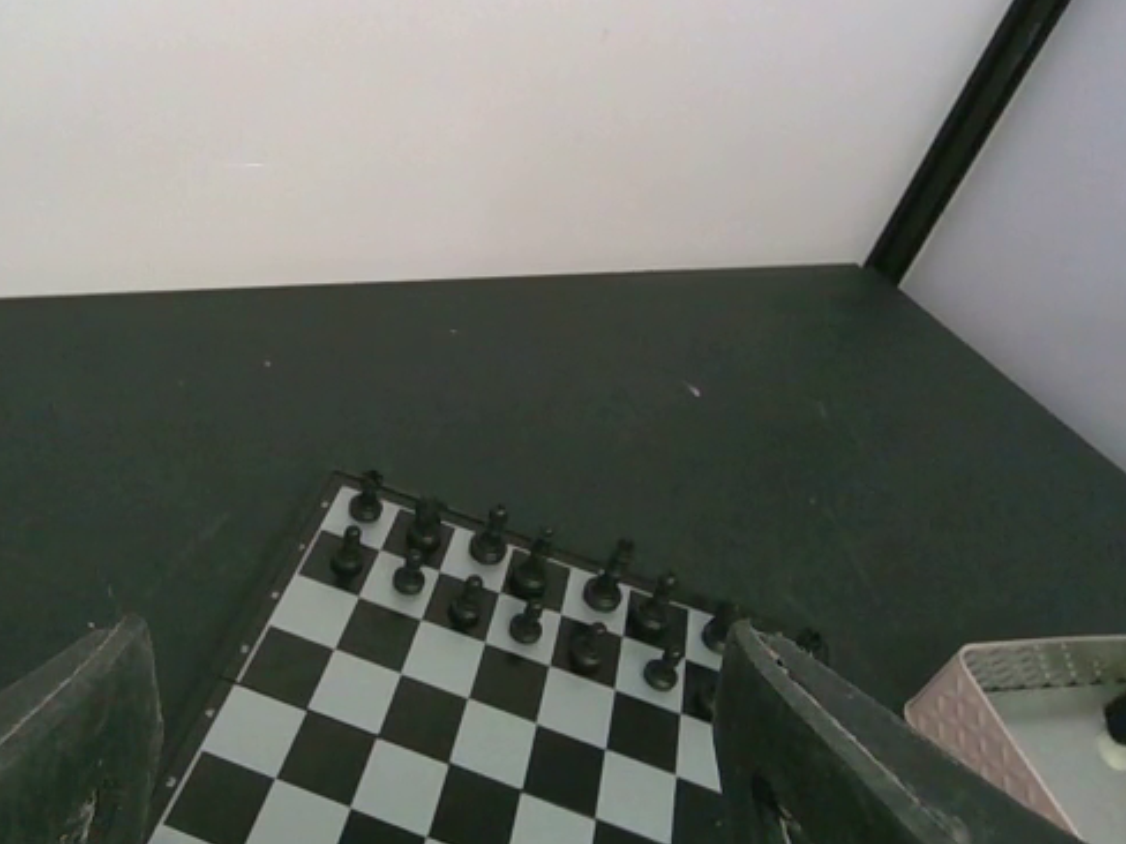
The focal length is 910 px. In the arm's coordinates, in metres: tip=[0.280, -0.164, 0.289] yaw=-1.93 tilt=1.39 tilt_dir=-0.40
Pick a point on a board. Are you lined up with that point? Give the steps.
Board: at (393, 762)
Where the gripper would land if lowered vertically: below the image
Gap right in the image ≈ 0.035 m
Gap up in the image ≈ 0.145 m
Image right, in the arm's axes = (cos(yaw), sin(yaw)) = (cos(-1.93), sin(-1.93)) = (-0.352, -0.936)
Image up, in the arm's axes = (-sin(yaw), cos(yaw)) = (0.936, -0.352)
Move = gap right · image right + gap up · image up = 0.035 · (-0.352, -0.936) + 0.145 · (0.936, -0.352) = (0.123, -0.084) m
Target = tip + move = (0.280, -0.164) + (0.123, -0.084) = (0.403, -0.248) m
Distance to move = √(0.123² + (-0.084)²) = 0.149 m
Lined up (within 0.02 m)? 0.149 ≥ 0.02, so no
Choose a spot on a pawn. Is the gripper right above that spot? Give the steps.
Pawn: at (409, 582)
Where the gripper would land if lowered vertically: below the image
Gap right in the image ≈ 0.038 m
Gap up in the image ≈ 0.234 m
Image right, in the arm's axes = (cos(yaw), sin(yaw)) = (cos(-1.93), sin(-1.93)) = (-0.352, -0.936)
Image up, in the arm's axes = (-sin(yaw), cos(yaw)) = (0.936, -0.352)
Move = gap right · image right + gap up · image up = 0.038 · (-0.352, -0.936) + 0.234 · (0.936, -0.352) = (0.206, -0.118) m
Target = tip + move = (0.280, -0.164) + (0.206, -0.118) = (0.486, -0.282) m
Distance to move = √(0.206² + (-0.118)²) = 0.237 m
Lined up (within 0.02 m)? 0.237 ≥ 0.02, so no
